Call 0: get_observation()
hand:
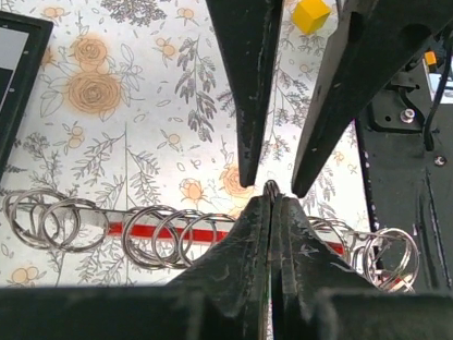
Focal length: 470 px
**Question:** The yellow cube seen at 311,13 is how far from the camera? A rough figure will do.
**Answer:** Roughly 448 mm from the viewpoint.

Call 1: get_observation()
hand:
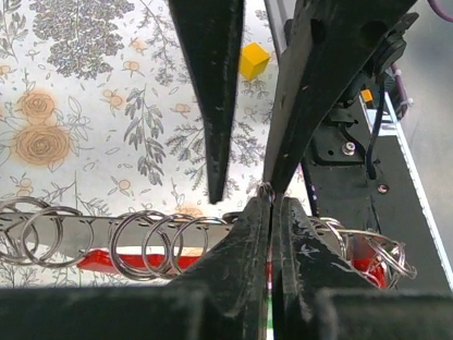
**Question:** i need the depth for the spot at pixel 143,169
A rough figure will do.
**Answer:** Around 425 mm.

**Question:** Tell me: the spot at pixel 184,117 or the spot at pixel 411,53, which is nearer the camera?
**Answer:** Closer: the spot at pixel 184,117

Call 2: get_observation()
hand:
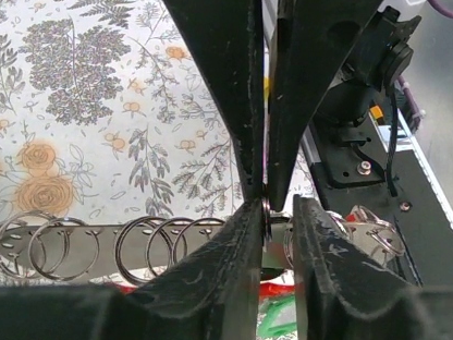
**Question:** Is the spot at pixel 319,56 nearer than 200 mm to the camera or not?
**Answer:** Yes

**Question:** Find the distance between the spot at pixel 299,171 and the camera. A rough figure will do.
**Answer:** It's roughly 450 mm from the lens.

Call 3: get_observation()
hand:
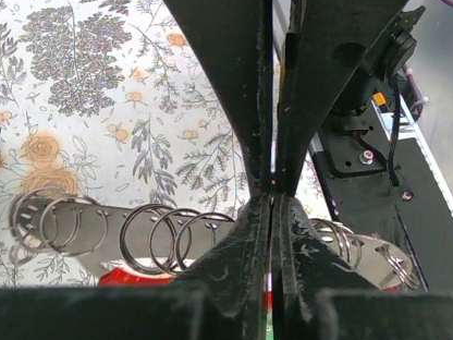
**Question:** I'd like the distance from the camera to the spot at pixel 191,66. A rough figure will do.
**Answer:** Approximately 501 mm.

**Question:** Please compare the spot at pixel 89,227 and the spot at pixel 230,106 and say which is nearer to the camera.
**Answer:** The closer one is the spot at pixel 230,106.

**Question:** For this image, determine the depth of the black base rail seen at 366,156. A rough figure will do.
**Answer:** Depth: 450 mm.

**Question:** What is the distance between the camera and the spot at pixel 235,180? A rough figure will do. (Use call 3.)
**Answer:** The depth is 432 mm.

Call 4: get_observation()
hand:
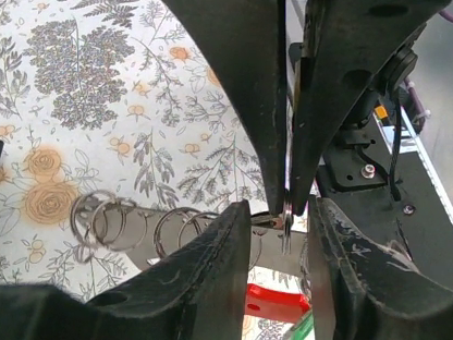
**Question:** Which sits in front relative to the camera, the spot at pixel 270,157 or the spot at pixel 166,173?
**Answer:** The nearer one is the spot at pixel 270,157.

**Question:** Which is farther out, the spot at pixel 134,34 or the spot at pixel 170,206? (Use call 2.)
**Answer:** Probably the spot at pixel 134,34.

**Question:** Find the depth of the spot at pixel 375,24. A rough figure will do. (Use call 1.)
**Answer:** Its depth is about 109 mm.

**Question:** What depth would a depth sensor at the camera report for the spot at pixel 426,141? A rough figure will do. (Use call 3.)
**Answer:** It's about 483 mm away.

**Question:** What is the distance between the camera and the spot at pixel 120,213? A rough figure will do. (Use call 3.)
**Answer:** Maybe 400 mm.

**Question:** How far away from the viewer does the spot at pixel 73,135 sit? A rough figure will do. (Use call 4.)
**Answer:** Looks like 446 mm.

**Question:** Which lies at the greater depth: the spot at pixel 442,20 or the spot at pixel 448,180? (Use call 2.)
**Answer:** It would be the spot at pixel 442,20.

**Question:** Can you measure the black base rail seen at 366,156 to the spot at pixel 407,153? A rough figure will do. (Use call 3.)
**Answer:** Approximately 53 mm.

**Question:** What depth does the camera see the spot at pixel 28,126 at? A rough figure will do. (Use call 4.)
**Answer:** Somewhere near 446 mm.

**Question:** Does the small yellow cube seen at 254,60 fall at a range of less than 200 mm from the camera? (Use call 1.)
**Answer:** No

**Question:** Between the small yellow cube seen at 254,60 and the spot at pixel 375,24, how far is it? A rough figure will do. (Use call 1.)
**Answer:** Around 390 mm.

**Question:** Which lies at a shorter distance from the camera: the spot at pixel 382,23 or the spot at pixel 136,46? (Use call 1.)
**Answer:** The spot at pixel 382,23 is closer.

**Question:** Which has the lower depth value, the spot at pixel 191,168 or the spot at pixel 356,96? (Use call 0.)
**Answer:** It looks like the spot at pixel 356,96 is nearer.

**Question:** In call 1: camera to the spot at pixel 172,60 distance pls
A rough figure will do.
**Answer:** The spot at pixel 172,60 sits about 495 mm away.

